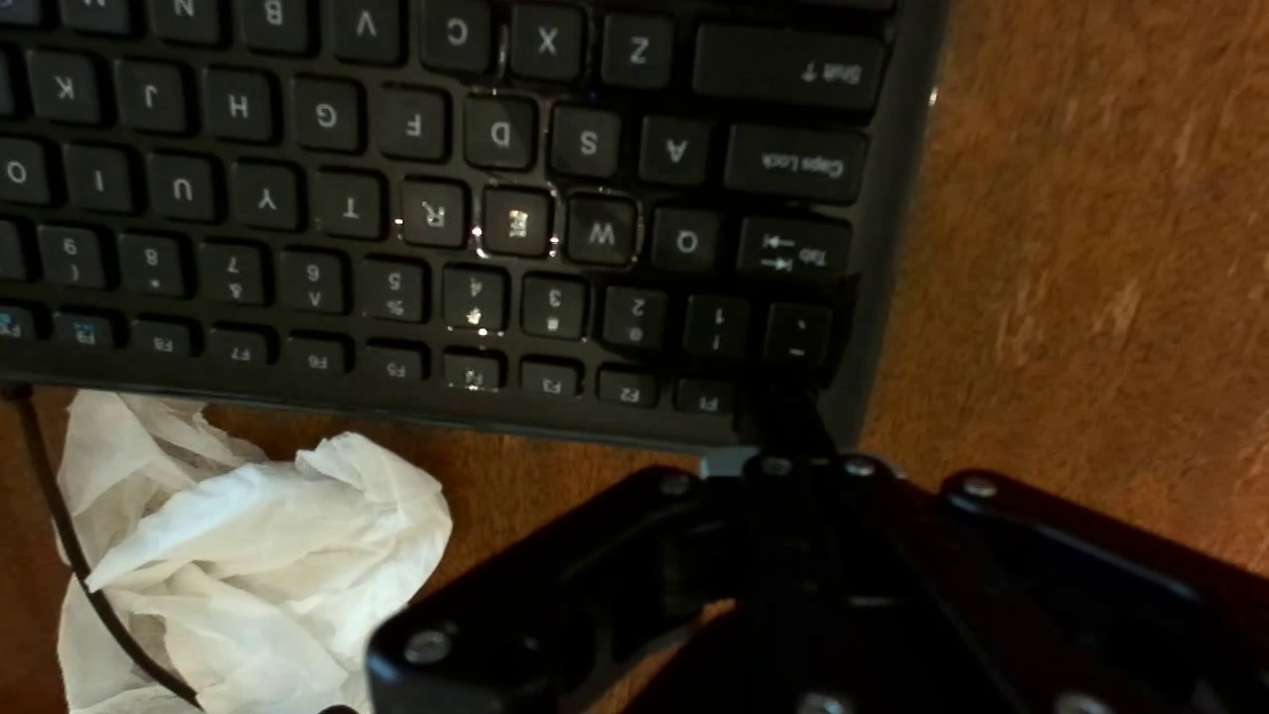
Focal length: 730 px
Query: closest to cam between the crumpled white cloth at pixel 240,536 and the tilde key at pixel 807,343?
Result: the tilde key
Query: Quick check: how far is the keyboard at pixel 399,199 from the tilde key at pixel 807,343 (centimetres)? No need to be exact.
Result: roughly 10 centimetres
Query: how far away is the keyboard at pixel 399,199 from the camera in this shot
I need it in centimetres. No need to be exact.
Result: roughly 16 centimetres
